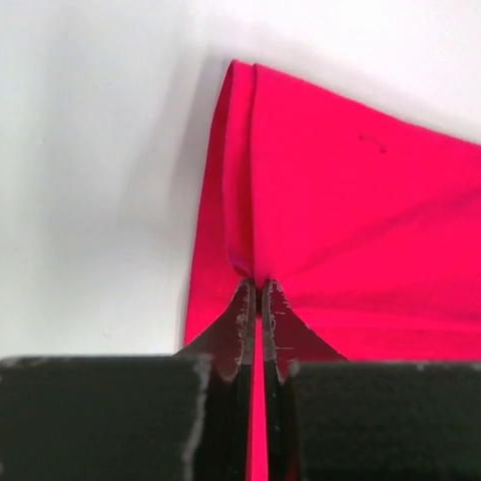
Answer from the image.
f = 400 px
the red cloth at (415, 243) left/right of gripper = right
forward gap from the gripper tips along the gripper's axis to the red cloth at (415, 243) = 0.048 m
